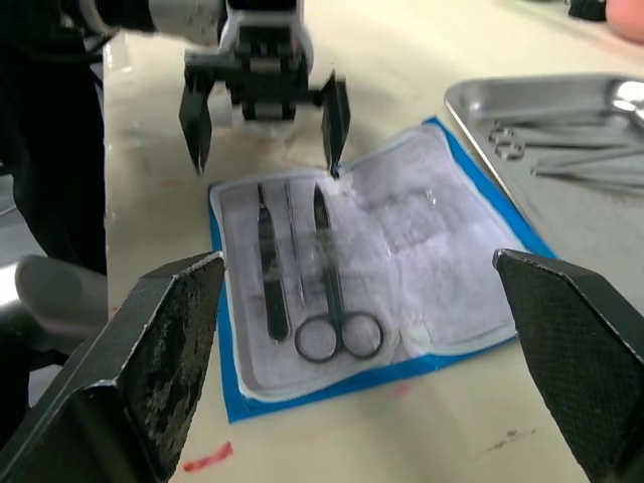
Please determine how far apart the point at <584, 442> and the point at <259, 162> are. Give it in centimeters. 30.1
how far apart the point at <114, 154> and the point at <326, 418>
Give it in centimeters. 29.5
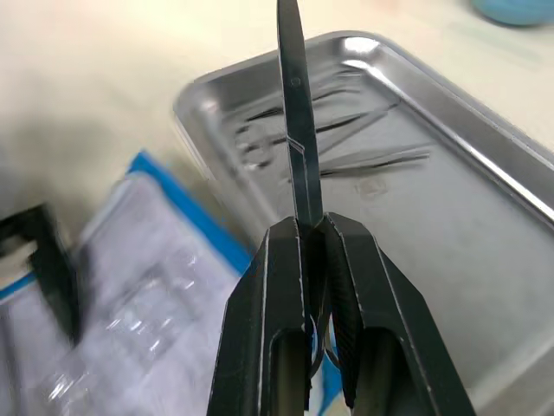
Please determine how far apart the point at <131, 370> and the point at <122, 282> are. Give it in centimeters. 5.0
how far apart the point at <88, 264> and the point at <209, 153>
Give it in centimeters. 11.8
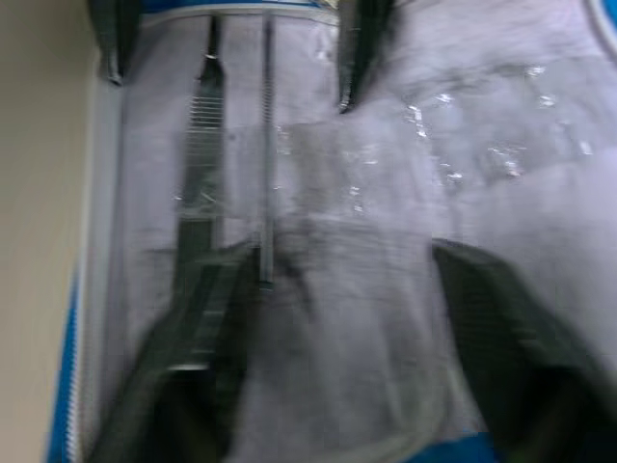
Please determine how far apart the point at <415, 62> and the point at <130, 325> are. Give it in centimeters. 12.2
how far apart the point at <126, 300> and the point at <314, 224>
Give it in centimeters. 5.3
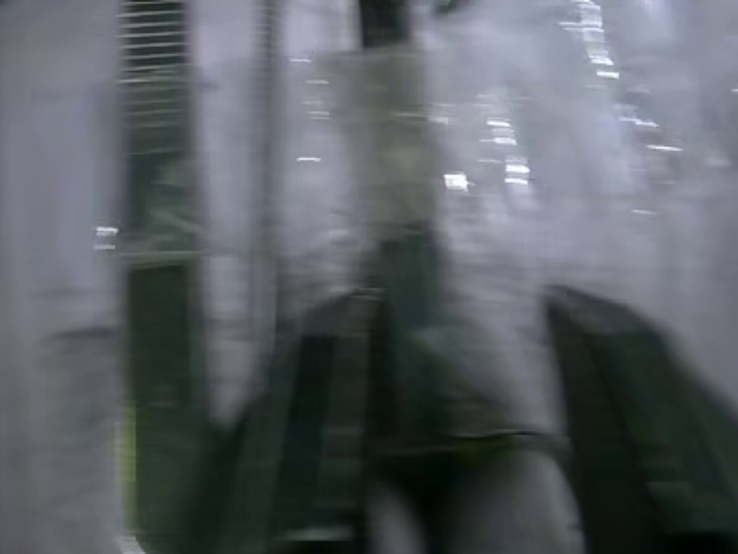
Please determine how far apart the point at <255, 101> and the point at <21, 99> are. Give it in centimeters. 3.7
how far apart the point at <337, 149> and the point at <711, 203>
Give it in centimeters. 5.7
